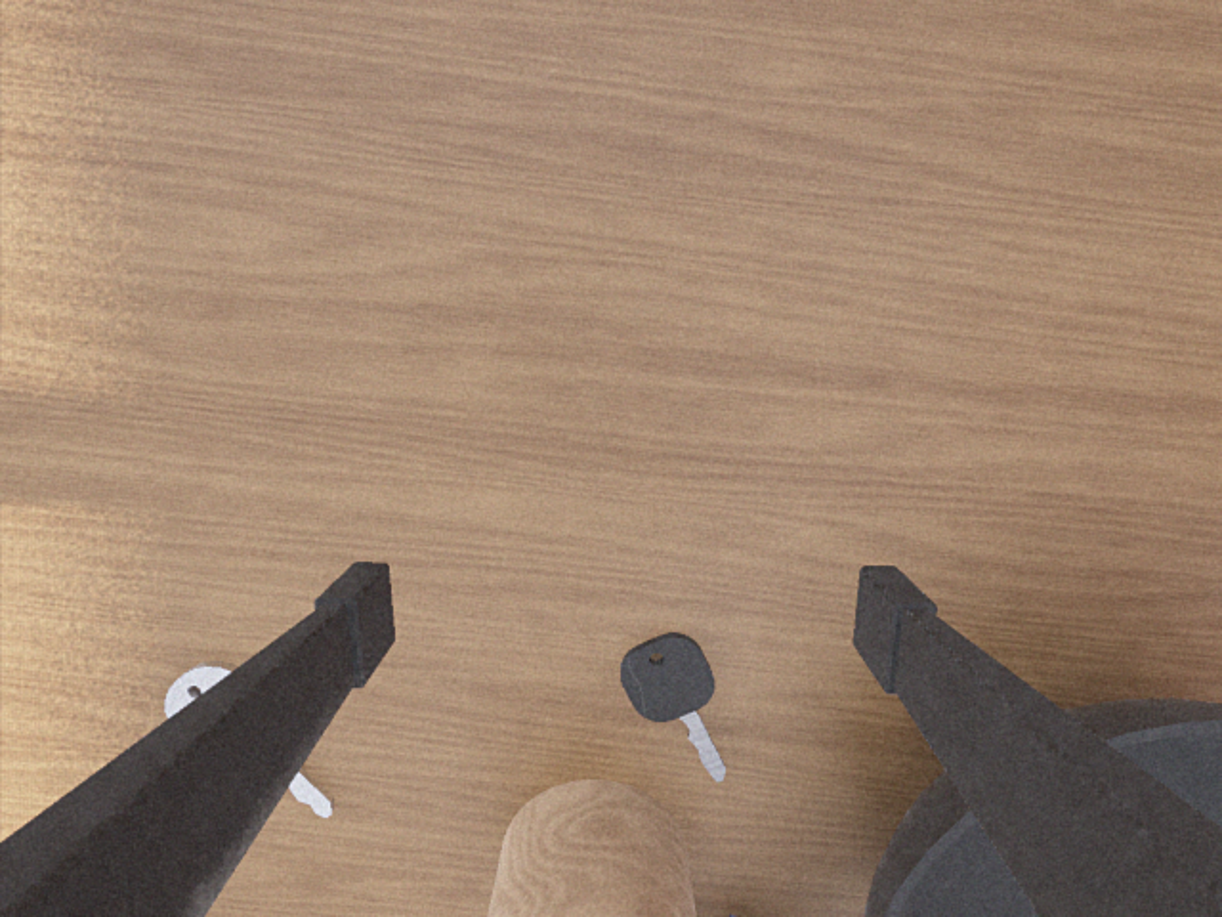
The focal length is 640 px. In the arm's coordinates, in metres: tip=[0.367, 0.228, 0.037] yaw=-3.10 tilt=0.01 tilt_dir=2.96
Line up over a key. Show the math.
Key: at (673, 688)
Going straight down, the gripper lands at: (620, 504)
Offset right in the image ~ 0.015 m
Offset up in the image ~ -0.053 m
Image right, in the arm's axes = (cos(yaw), sin(yaw)) = (cos(-3.10), sin(-3.10)) = (-0.999, -0.042)
Image up, in the arm's axes = (-sin(yaw), cos(yaw)) = (0.042, -0.999)
Move = offset right * image right + offset up * image up = 0.015 * (-0.999, -0.042) + (-0.053) * (0.042, -0.999) = (-0.017, 0.052) m
New position = tip + move = (0.367, 0.228) + (-0.017, 0.052) = (0.350, 0.280) m
Distance to move = sqrt((-0.017)**2 + 0.052**2) = 0.055 m
Lined up before moving (within 0.02 m)? 0.055 >= 0.02, so no
